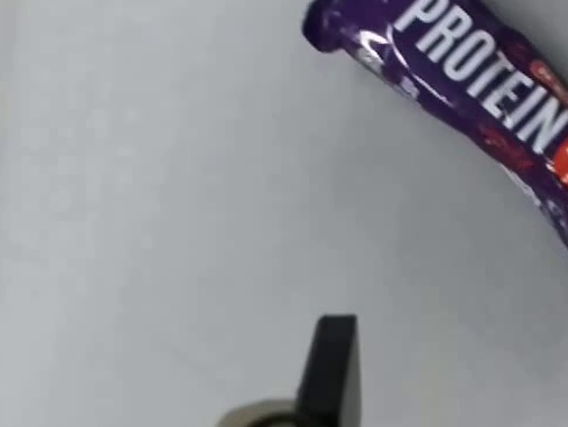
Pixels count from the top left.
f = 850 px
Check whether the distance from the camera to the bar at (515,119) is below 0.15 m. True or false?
false
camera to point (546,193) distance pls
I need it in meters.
It's 0.232 m away.
